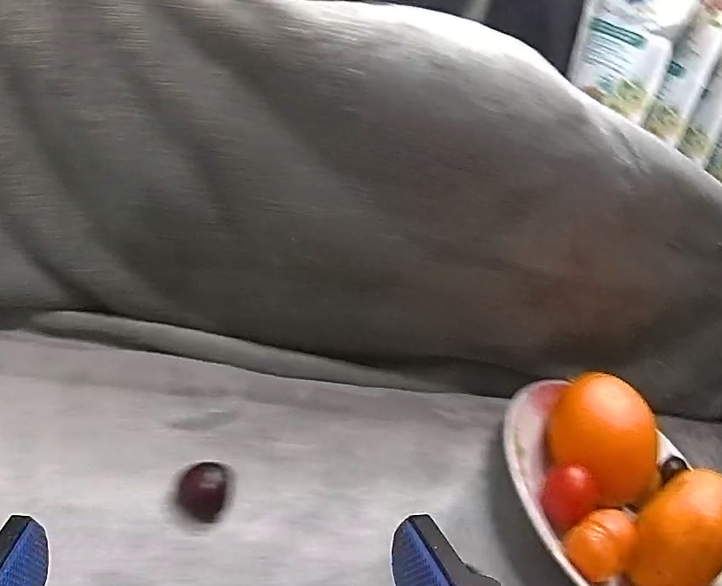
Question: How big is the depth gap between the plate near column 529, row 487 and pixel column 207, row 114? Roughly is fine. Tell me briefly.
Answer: Estimated 4 centimetres.

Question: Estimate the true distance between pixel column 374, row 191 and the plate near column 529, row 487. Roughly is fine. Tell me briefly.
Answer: Roughly 16 centimetres in a straight line.

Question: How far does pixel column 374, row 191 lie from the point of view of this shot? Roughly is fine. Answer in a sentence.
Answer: Pixel column 374, row 191 sits about 25 centimetres away.

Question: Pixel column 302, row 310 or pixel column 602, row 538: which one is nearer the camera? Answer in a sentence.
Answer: The nearer one is pixel column 602, row 538.

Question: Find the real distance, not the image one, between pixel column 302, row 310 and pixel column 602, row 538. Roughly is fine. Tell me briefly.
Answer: Close to 19 centimetres.

